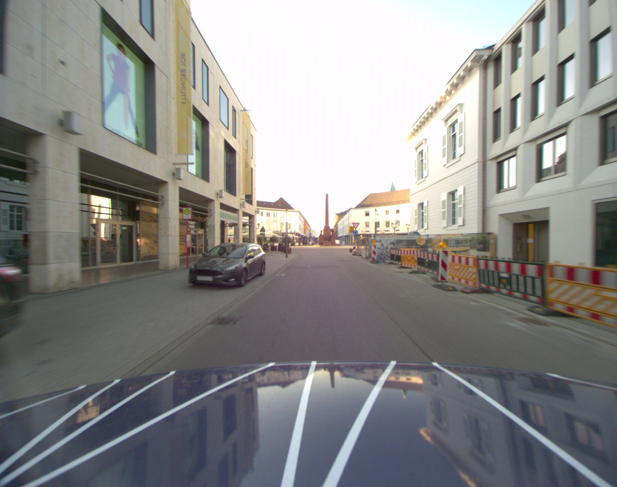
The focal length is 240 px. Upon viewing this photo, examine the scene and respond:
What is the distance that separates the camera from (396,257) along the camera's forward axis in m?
14.1

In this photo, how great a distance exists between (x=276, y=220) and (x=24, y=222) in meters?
67.4

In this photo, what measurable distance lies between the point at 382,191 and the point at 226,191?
6600cm

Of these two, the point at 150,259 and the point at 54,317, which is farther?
the point at 150,259

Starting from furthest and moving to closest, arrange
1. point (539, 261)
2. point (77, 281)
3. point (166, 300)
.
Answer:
point (539, 261), point (77, 281), point (166, 300)

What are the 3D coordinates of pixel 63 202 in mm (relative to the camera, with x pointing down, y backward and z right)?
(-1154, -6845, -6915)

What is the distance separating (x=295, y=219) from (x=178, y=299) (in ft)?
230

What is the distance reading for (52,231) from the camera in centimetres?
655

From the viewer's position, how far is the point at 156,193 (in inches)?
523

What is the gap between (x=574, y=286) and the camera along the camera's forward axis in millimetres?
4196

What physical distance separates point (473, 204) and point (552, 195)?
4.82 meters

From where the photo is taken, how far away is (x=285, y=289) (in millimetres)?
8345

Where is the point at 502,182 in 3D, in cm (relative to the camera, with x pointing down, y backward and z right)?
(-370, -1395, 1178)

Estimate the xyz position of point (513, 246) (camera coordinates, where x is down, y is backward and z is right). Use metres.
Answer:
(0.18, -13.27, 11.83)

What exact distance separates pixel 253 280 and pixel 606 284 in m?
9.67

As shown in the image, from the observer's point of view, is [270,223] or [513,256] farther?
[270,223]

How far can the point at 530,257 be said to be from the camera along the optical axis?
519 inches

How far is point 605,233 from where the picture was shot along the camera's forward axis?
28925mm

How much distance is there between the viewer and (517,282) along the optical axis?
17.8 feet

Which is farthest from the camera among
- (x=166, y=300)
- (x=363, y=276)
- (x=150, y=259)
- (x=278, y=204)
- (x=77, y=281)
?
(x=278, y=204)

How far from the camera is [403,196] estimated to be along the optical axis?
228ft

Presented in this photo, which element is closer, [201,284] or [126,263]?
[201,284]

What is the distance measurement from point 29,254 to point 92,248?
5577 mm
